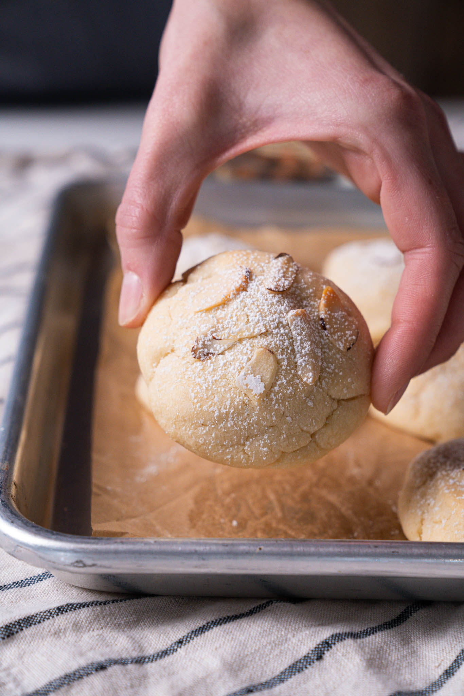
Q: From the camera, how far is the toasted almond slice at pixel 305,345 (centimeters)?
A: 24.8 centimeters
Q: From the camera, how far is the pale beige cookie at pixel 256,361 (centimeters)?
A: 24.4 centimeters
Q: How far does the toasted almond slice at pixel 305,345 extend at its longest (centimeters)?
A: 2.0 centimeters
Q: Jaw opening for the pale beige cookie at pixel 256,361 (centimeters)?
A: 6.4 centimeters
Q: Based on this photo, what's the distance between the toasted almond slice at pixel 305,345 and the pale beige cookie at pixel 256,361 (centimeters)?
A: 1.5 centimeters
